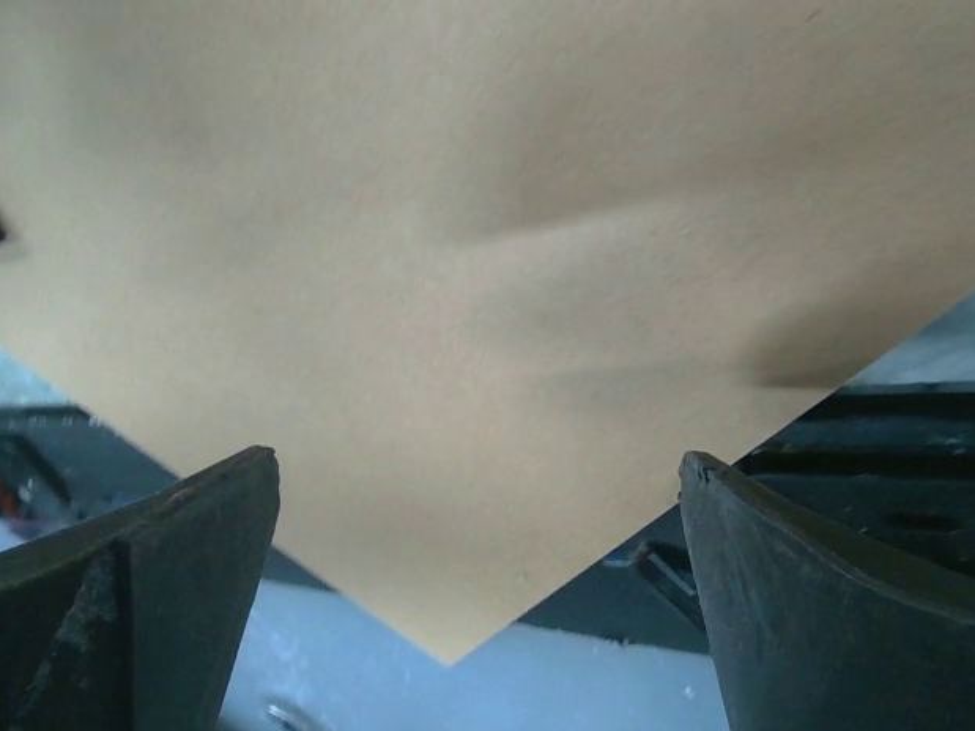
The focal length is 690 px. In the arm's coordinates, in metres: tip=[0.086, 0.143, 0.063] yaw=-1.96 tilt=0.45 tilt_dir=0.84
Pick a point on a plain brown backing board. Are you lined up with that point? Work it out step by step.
Plain brown backing board: at (482, 251)
Spot straight below the gripper: (555, 337)
Offset right in the picture: about -0.020 m
Offset up in the picture: about 0.021 m
Picture right, in the arm's axes = (cos(yaw), sin(yaw)) = (cos(-1.96), sin(-1.96)) = (-0.379, -0.925)
Picture up, in the arm's axes = (-sin(yaw), cos(yaw)) = (0.925, -0.379)
Move = offset right * picture right + offset up * picture up = -0.020 * (-0.379, -0.925) + 0.021 * (0.925, -0.379) = (0.027, 0.011) m
Target = tip + move = (0.086, 0.143) + (0.027, 0.011) = (0.113, 0.154) m
Length of the move = sqrt(0.027^2 + 0.011^2) = 0.029 m
Lined up (within 0.02 m)? 0.029 >= 0.02, so no
